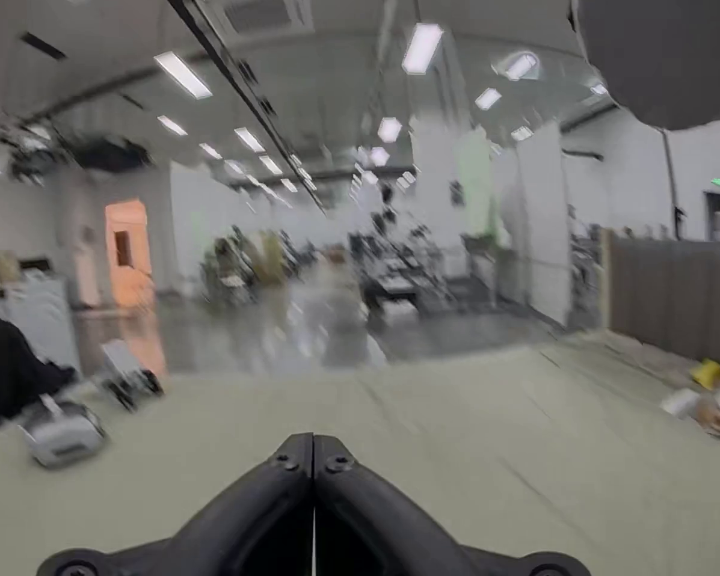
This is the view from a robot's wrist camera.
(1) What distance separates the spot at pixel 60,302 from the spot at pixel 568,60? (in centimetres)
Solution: Around 917.5 centimetres
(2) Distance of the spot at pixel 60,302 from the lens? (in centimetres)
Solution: Around 188.9 centimetres
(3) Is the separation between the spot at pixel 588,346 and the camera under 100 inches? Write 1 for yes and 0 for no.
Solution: 1
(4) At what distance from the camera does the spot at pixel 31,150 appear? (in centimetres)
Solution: Around 424.5 centimetres
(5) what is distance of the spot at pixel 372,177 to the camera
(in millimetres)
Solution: Around 7052 millimetres
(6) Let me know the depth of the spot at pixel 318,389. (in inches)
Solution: Around 36.5 inches
